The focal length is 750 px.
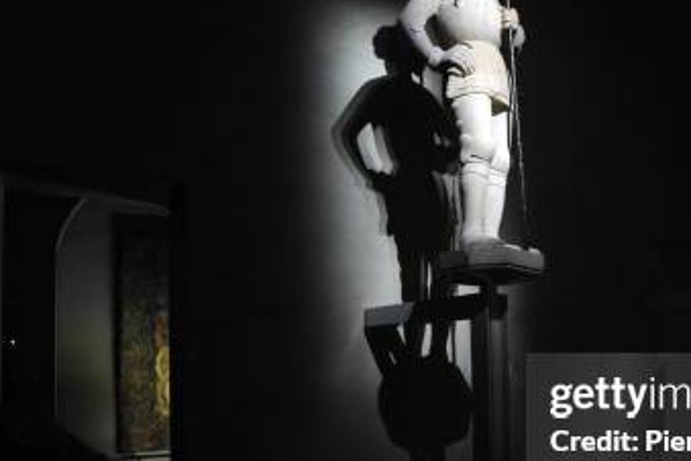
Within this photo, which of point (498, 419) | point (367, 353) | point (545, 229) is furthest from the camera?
point (545, 229)

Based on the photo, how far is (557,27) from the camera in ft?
12.7

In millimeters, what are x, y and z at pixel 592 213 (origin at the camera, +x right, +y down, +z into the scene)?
(1278, -92, 3792)

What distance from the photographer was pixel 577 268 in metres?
3.70

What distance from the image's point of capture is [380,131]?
10.4 ft

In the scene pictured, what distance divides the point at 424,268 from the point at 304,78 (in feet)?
3.04

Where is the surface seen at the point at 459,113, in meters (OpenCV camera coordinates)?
(0.40, -0.41, 2.60)

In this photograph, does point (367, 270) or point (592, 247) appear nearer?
point (367, 270)

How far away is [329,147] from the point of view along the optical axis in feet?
10.1

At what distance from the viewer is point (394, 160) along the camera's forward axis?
3196 mm

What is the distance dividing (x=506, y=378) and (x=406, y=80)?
1.39m

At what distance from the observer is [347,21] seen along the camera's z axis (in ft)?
10.5

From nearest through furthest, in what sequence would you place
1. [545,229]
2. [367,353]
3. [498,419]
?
1. [498,419]
2. [367,353]
3. [545,229]

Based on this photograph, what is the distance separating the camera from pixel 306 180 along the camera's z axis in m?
3.00

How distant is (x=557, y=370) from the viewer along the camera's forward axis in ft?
11.7

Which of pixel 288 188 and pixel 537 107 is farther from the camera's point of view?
pixel 537 107

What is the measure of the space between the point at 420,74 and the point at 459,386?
133 centimetres

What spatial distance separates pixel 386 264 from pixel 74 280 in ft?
11.9

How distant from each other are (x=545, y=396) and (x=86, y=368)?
3.74 m

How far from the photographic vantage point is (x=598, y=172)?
12.6 feet

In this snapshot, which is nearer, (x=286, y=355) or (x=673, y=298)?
(x=286, y=355)

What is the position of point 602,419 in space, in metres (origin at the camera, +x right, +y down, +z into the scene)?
(1.30, 0.96, 3.65)

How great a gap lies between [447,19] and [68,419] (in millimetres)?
4418
